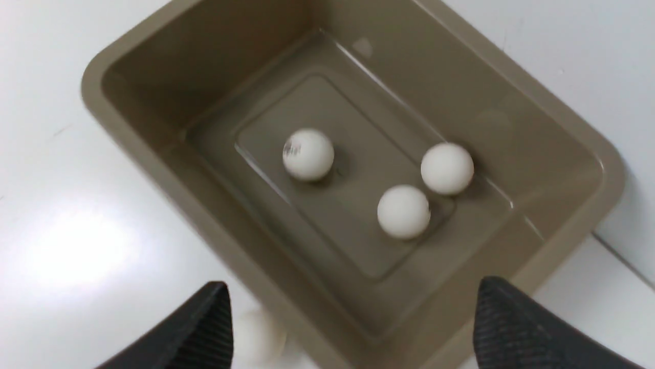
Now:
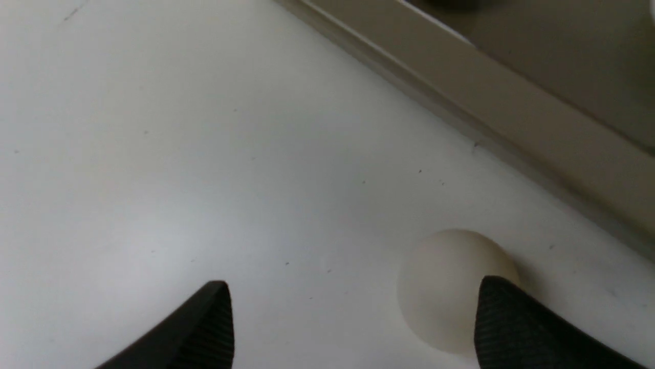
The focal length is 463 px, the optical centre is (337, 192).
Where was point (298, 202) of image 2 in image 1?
[185, 277]
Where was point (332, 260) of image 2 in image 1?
hidden
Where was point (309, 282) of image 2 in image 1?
hidden
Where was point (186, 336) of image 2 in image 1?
on the gripper
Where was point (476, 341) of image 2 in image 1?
on the gripper
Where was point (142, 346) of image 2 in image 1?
on the gripper
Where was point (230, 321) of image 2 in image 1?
on the gripper
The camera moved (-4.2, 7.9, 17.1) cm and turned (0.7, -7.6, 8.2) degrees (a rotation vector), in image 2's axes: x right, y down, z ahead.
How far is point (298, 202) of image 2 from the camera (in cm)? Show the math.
Same point in image 1: (185, 277)
Lens distortion: small
Without the rotation = (185, 277) rotated by (-0.7, 7.6, -8.2) degrees = (264, 296)
Disparity in y = 296 - 202 = 94 px
Pixels from centre = 296 - 192 = 104 px
Depth = (focal length · move down - pixels from centre · move ahead) / disparity = (463 · 7.9 - 104 · 17.1) / 94 = (3657.7 - 1778.4) / 94 = 1879.3 / 94 = 20.0 cm
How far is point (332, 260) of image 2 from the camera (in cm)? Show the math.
Same point in image 1: hidden, so can't triangulate
Depth ≈ 19.3 cm
